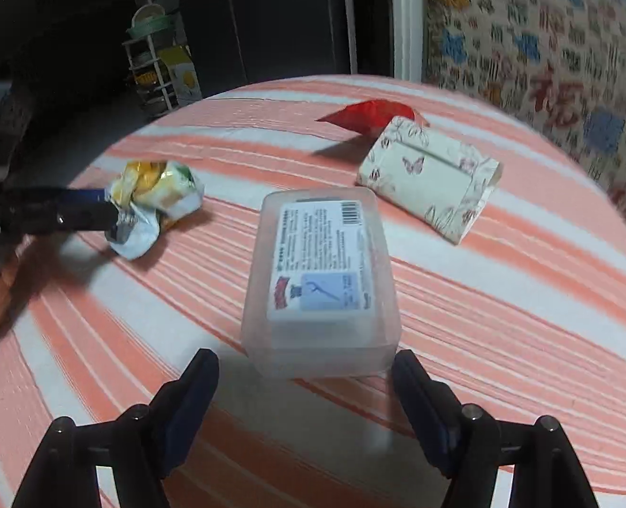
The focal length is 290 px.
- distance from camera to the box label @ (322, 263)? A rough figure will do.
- That's 104 mm.
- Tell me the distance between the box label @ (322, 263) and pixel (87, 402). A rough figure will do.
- 167 mm
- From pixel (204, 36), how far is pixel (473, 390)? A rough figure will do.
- It's about 1331 mm.
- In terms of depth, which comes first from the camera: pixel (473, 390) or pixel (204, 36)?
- pixel (473, 390)
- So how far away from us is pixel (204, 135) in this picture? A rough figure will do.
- Close to 283 mm.
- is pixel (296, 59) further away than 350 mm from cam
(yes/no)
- Yes
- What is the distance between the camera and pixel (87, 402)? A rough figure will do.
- Estimated at 118 mm.
